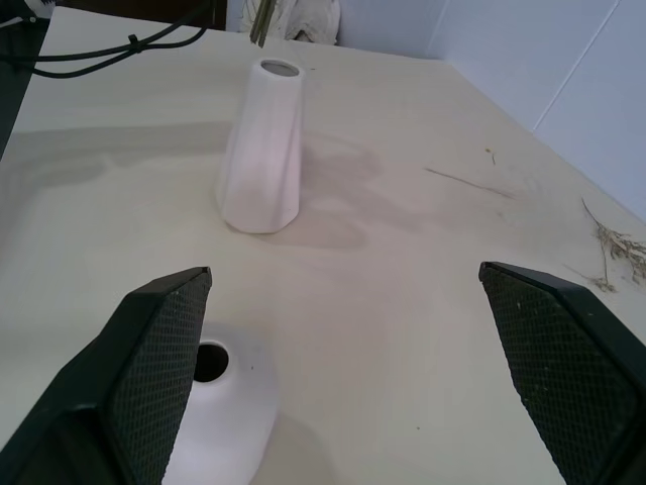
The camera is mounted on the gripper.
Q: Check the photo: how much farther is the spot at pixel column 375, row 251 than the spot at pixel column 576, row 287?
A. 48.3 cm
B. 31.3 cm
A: B
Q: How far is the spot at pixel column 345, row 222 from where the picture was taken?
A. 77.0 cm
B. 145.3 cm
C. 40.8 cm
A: C
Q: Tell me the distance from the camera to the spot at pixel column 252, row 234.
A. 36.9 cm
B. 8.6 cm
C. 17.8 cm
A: A
